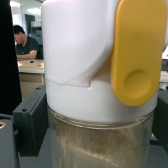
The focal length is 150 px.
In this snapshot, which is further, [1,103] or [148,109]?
[1,103]

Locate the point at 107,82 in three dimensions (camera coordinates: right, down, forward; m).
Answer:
(0.009, 0.000, 0.059)

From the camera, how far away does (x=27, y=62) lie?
1.994 m

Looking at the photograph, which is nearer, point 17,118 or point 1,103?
point 17,118

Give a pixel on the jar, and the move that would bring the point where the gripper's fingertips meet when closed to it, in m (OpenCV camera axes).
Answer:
(99,70), offset (-0.002, -0.012, -0.054)

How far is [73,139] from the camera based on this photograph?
0.070 meters

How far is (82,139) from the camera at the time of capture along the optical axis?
68 millimetres

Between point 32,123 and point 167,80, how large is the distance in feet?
4.906

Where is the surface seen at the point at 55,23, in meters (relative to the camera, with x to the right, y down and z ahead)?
(-0.011, -0.023, 0.059)

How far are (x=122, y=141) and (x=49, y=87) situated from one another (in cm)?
4.1

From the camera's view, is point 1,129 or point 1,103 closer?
point 1,129

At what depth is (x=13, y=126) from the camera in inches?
2.78

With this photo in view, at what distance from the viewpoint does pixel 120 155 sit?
0.226 feet

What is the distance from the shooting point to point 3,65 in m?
1.254

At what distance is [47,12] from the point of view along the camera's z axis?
2.40 inches

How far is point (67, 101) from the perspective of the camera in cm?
6.6
